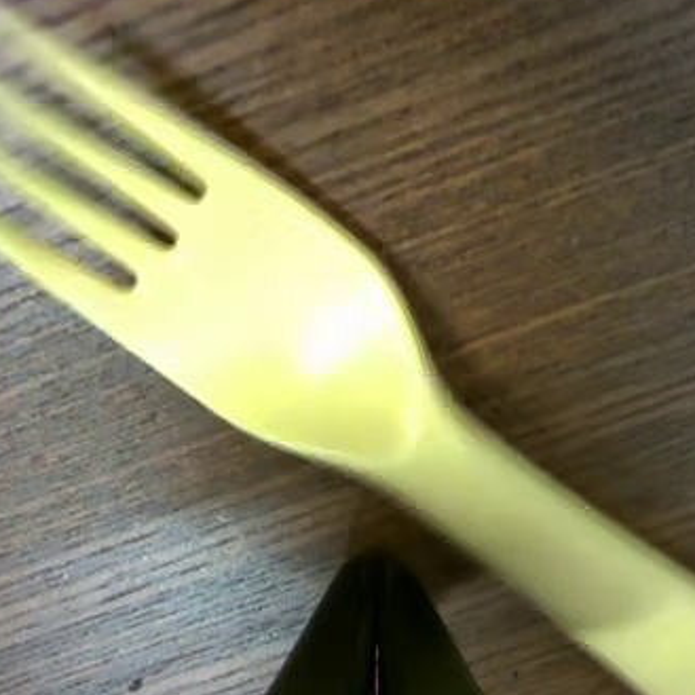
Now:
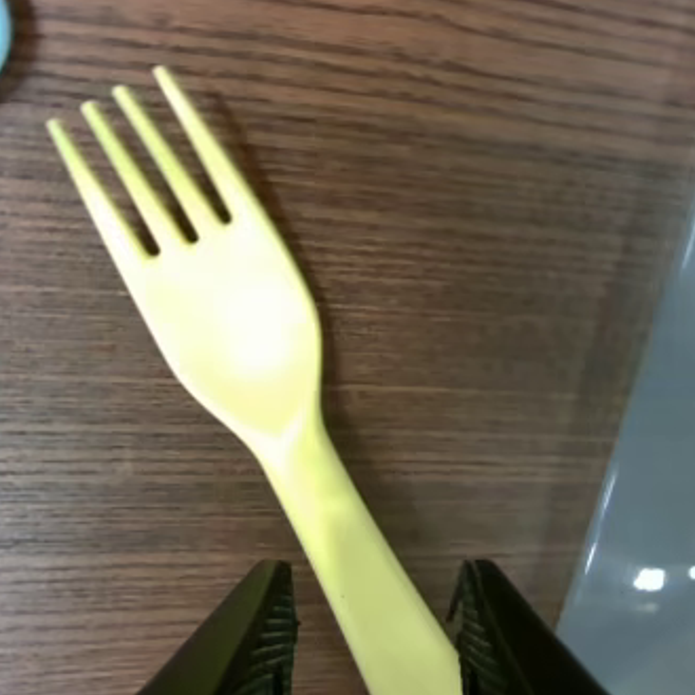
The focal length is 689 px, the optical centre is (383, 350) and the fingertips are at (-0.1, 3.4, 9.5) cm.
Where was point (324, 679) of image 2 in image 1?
out of view
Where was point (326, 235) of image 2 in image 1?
[343, 156]
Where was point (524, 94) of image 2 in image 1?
out of view
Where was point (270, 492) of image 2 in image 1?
[419, 521]
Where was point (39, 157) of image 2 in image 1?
out of view
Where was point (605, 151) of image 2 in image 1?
out of view
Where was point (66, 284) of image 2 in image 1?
[61, 364]
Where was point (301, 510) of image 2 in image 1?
[470, 531]
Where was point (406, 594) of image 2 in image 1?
[672, 579]
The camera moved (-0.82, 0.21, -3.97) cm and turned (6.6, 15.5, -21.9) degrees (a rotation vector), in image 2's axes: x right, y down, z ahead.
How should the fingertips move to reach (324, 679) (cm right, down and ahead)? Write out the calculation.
Same point in image 1: out of view, so can't triangulate
Depth ~ 14.2 cm
Right of the camera = (x - centre x) * depth / focal length = (324 - 383) * 14.2 / 689 = -1.2 cm
Down from the camera = (y - centre y) * depth / focal length = (679 - 350) * 14.2 / 689 = 6.8 cm
Offset = (right, down, depth) - fingertips = (-1.2, 6.8, 14.2) - (-0.1, 3.4, 9.5) = (-1.1, 3.4, 4.7) cm
Between the fingers? no
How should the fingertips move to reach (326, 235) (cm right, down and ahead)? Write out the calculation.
Same point in image 1: (343, 156)
Lens distortion: small
Corrected for the turn = (343, 156) rotated by (-6.6, -15.5, 21.9) degrees = (220, 196)
Parallax in x = 220 - 326 = -106 px
Pixels from centre = 220 - 383 = -163 px
Depth = (focal length * move right - pixels from centre * move ahead) / parallax = (689 * (-0.82) - (-163) * (-3.97)) / (-106) = (-564.98 - 647.11) / (-106) = -1212.09 / (-106) = 11.4 cm
Right of the camera = (x - centre x) * depth / focal length = (326 - 383) * 11.4 / 689 = -0.9 cm
Down from the camera = (y - centre y) * depth / focal length = (235 - 350) * 11.4 / 689 = -1.9 cm
Offset = (right, down, depth) - fingertips = (-0.9, -1.9, 11.4) - (-0.1, 3.4, 9.5) = (-0.8, -5.3, 1.9) cm
Between the fingers? no
